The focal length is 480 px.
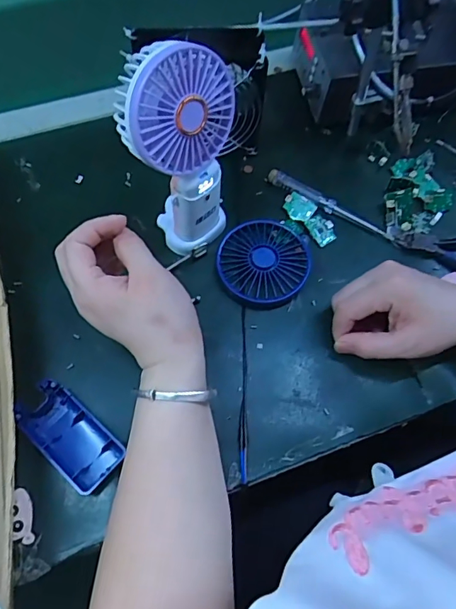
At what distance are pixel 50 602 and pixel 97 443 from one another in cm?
11.5

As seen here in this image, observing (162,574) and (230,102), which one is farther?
(230,102)

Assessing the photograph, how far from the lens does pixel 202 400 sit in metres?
0.346

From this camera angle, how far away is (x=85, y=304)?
1.112ft

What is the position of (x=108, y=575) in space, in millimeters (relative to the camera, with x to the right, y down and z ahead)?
(-77, 175, 314)

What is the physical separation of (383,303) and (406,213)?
15.2 cm

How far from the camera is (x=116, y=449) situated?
0.380m

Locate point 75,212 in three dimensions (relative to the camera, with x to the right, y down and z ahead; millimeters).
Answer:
(-152, -92, 483)

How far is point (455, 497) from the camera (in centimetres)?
28.2

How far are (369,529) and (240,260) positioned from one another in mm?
263

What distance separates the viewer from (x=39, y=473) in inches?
15.05

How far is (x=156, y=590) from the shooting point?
312 mm

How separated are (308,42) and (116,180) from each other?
24.8 centimetres

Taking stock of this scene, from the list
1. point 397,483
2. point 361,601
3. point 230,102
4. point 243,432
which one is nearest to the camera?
point 361,601

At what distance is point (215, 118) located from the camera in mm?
363

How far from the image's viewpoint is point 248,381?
0.423 metres

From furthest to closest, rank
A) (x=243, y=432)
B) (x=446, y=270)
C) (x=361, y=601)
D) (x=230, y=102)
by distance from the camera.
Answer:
1. (x=446, y=270)
2. (x=243, y=432)
3. (x=230, y=102)
4. (x=361, y=601)

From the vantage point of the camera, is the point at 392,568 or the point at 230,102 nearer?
the point at 392,568

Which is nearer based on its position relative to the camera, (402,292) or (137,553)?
(137,553)

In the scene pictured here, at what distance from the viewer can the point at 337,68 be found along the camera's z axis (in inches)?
19.20

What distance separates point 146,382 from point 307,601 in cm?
17.3

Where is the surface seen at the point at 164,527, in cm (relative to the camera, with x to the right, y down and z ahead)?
(-4.3, 15.0, 32.6)
